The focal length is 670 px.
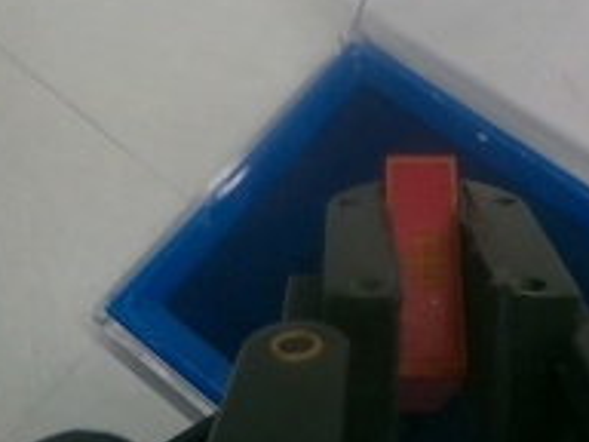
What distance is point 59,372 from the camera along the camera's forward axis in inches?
5.82

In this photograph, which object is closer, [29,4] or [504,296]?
[504,296]

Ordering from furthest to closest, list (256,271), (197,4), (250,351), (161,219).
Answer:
(197,4) > (161,219) > (256,271) > (250,351)

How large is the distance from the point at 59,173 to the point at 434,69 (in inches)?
3.78

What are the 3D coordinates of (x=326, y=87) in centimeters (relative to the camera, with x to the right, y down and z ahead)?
(0.8, -3.0, 14.9)

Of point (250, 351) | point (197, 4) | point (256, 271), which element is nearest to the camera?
point (250, 351)

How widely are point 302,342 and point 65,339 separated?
0.092 metres

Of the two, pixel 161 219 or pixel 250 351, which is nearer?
pixel 250 351

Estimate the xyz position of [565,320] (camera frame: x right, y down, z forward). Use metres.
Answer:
(0.031, 0.011, 0.073)

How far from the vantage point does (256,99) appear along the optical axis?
16.9cm

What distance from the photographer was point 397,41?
0.569ft

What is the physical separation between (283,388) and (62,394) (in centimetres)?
9.6

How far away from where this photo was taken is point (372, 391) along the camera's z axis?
78mm

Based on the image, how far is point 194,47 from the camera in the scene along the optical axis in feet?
0.576

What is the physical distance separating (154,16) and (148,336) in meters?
0.090

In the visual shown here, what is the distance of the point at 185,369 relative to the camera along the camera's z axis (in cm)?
13.1

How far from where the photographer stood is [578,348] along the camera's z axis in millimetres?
68

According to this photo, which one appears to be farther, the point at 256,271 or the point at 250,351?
the point at 256,271

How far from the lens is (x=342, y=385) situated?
6.5cm

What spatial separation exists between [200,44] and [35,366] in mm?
87

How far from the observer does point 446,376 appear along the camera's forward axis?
8.8cm

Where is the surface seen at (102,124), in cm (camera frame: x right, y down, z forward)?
(-4.7, -2.4, 16.9)

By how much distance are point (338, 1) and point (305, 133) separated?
52 mm
